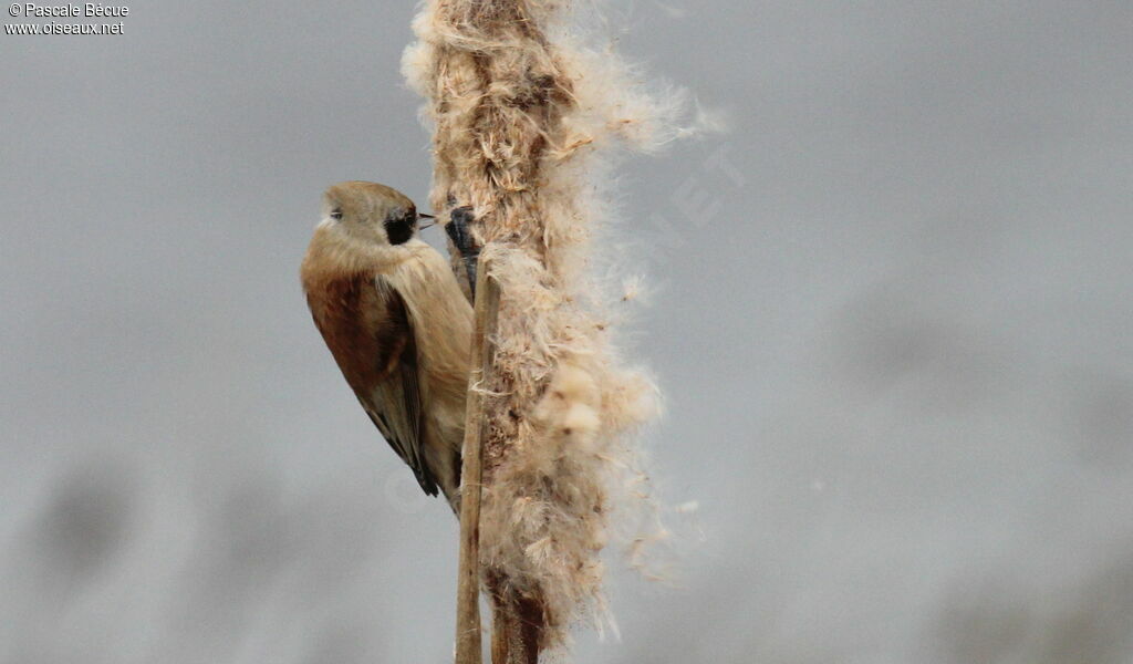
lens-to-bird distance ... 40.6 centimetres
